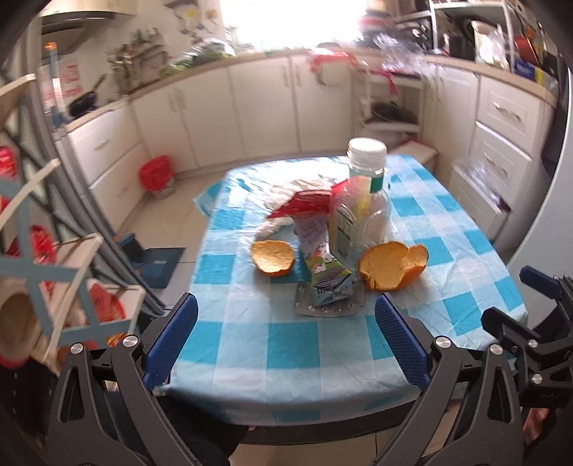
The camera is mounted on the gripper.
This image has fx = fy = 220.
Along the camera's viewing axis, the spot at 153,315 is 51.2 centimeters out.
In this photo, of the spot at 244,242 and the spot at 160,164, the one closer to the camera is the spot at 244,242.
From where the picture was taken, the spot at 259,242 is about 31.9 centimeters away.
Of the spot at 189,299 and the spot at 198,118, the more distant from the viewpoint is the spot at 198,118.
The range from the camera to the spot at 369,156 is 19.2 centimeters.
